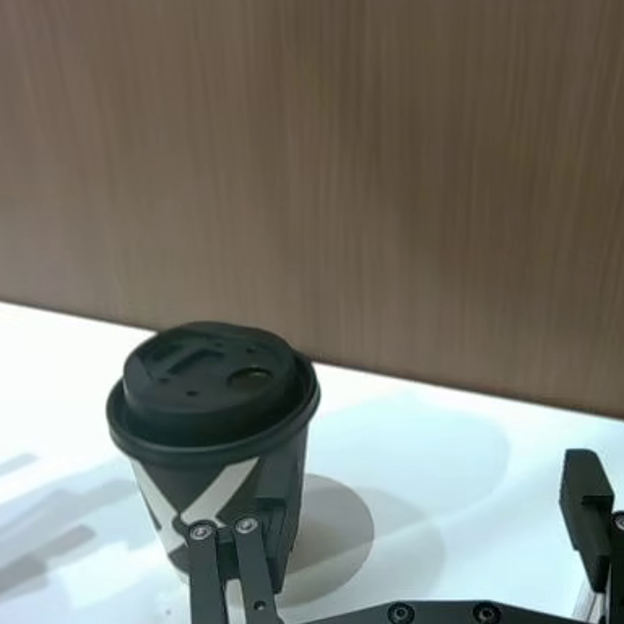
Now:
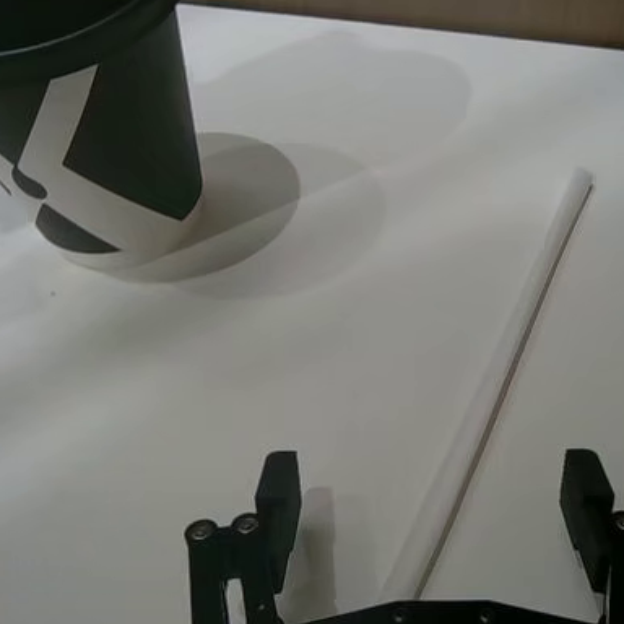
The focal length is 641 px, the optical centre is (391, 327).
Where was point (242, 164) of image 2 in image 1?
[326, 503]
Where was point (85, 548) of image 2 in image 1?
out of view
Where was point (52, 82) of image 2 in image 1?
[226, 467]
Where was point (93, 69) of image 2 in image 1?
[255, 459]
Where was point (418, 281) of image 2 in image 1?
out of view
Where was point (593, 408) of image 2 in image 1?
out of view
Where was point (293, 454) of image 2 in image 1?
out of view
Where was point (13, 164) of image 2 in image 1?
[177, 513]
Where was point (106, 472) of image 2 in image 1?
out of view
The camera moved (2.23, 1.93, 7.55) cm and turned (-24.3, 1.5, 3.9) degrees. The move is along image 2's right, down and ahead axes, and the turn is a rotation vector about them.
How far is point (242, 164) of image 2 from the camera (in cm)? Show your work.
Match in image 1: (326, 503)
Lens distortion: small
Corrected for the turn = (326, 503) rotated by (24.3, -1.5, -3.9) degrees = (313, 231)
Disparity in x = 313 - 242 = 71 px
Pixels from centre = 313 - 391 = -78 px
Depth = (focal length * move right - pixels from centre * move ahead) / disparity = (641 * 2.23 - (-78) * 7.55) / 71 = (1429.43 - (-588.9)) / 71 = 2018.33 / 71 = 28.4 cm
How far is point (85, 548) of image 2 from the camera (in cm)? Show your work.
Match in image 1: out of view, so can't triangulate
Estimated depth ≈ 18.2 cm
